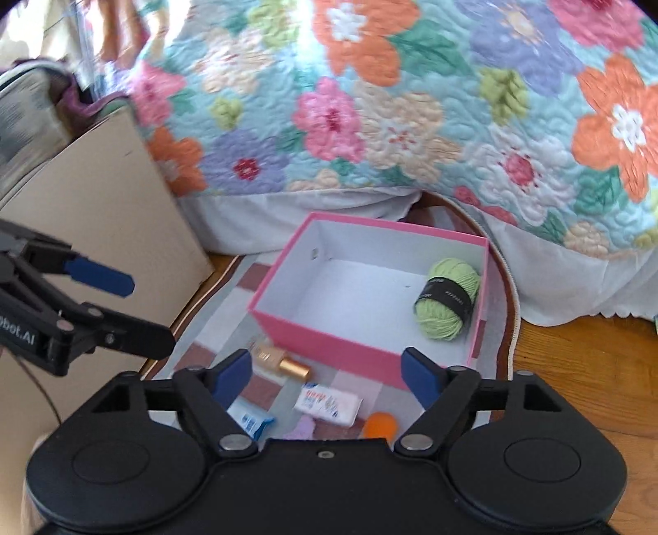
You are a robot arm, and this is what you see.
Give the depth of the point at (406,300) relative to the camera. It's 18.9 in away.
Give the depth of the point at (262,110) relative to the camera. It's 18.2 in away.
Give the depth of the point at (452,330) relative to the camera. It's 15.3 in away.
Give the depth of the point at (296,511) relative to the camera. It's 1.6 in away.
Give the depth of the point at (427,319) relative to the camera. It's 15.7 in away.
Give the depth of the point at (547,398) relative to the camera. It's 2.7 in away.
